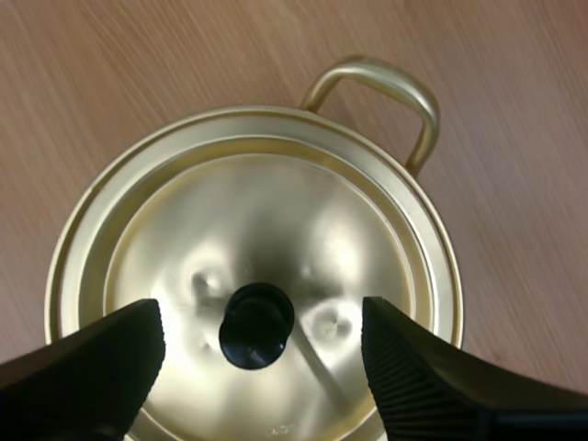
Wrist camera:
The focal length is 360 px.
<question>Depth-wise, how much farther is pixel column 78, row 181 than the black knob at column 255, row 323?
[A] 9.5 centimetres
[B] 19.1 centimetres</question>
<answer>[A]</answer>
<question>Checking: how far is pixel column 295, row 301 from my camera right now?
[A] 7.8 centimetres
[B] 15.1 centimetres</question>
<answer>[B]</answer>
<question>distance camera pixel column 342, row 280
[A] 15.2 centimetres
[B] 8.6 centimetres</question>
<answer>[A]</answer>
<question>Between the black knob at column 255, row 323 and pixel column 295, row 301, how far is it?
[A] 3.0 centimetres
[B] 0.8 centimetres
[C] 1.5 centimetres</question>
<answer>[A]</answer>
<question>Need depth of pixel column 345, row 401 from the camera.
[A] 15.3 centimetres
[B] 31.7 centimetres</question>
<answer>[A]</answer>
